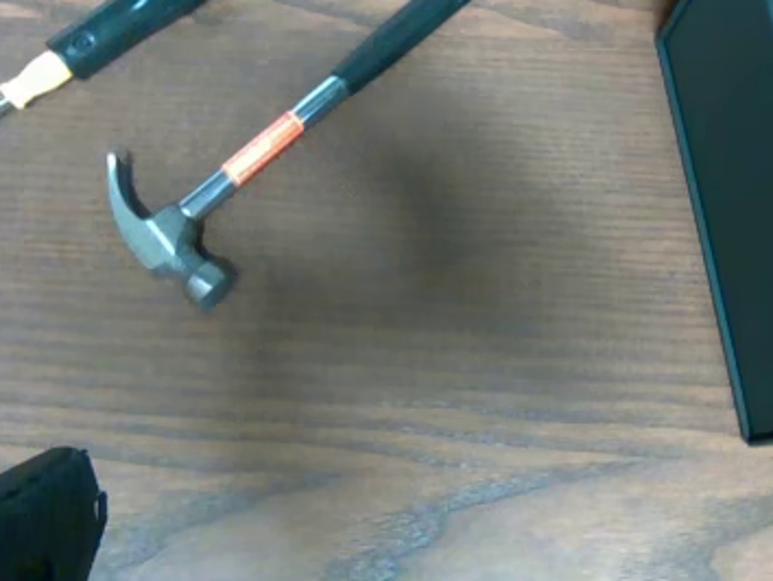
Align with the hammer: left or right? Left.
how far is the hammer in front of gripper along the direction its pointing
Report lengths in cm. About 15.6 cm.
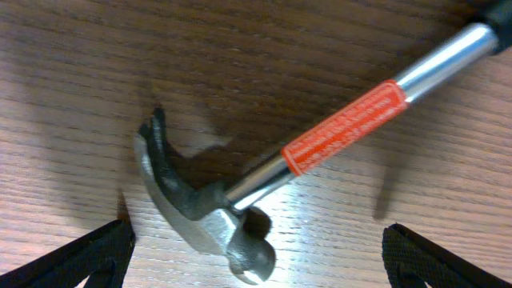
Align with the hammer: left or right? Left.
